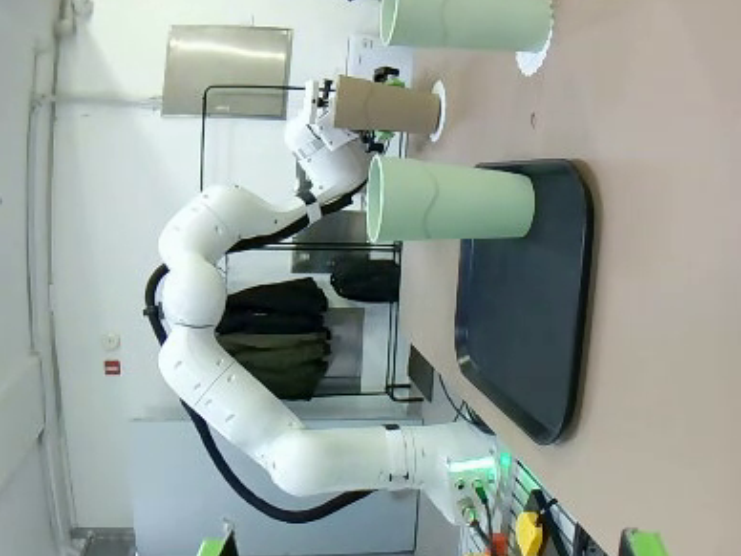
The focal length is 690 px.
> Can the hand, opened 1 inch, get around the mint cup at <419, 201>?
no
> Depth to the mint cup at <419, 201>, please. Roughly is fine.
63 centimetres
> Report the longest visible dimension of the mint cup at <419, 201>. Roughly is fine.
17 centimetres
